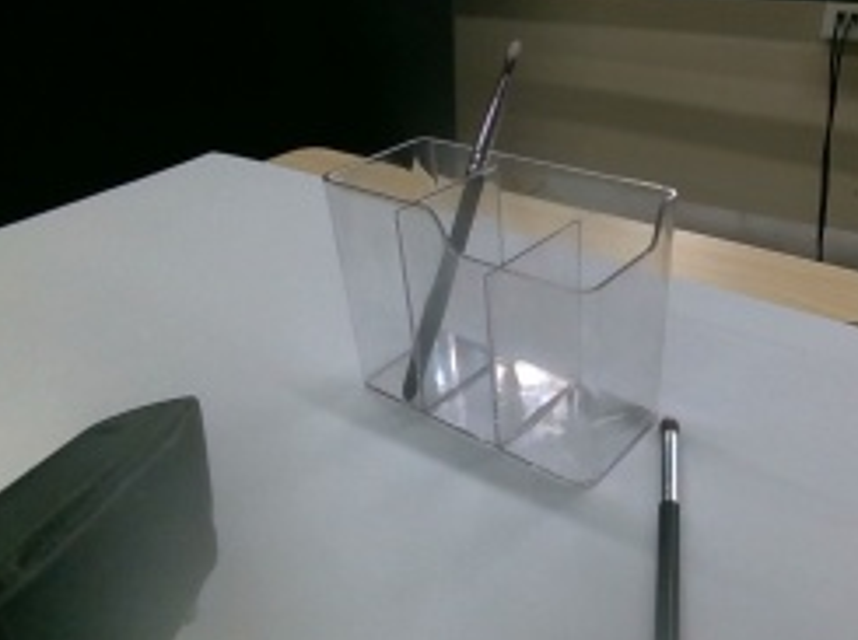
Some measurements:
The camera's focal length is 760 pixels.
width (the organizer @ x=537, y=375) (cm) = 13.0
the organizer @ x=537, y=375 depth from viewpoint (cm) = 27.1
